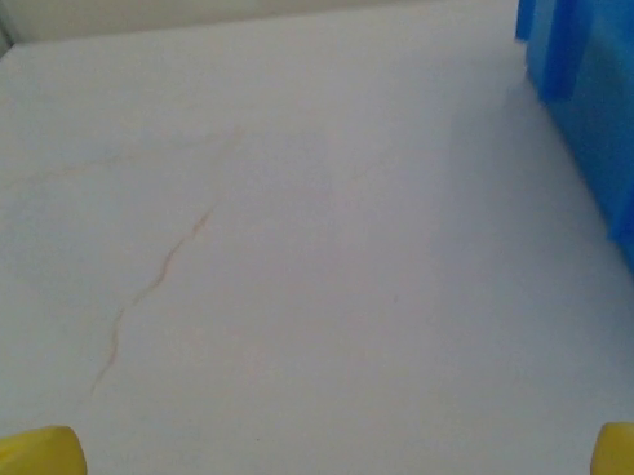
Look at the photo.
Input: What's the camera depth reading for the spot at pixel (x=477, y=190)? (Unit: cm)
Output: 22.8 centimeters
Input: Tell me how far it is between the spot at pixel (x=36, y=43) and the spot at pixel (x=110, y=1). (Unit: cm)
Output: 8.5 centimeters
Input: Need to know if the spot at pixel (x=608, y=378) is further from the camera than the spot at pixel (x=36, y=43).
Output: no
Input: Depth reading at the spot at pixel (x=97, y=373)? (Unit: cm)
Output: 18.5 centimeters
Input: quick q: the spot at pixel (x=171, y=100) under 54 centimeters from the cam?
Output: yes
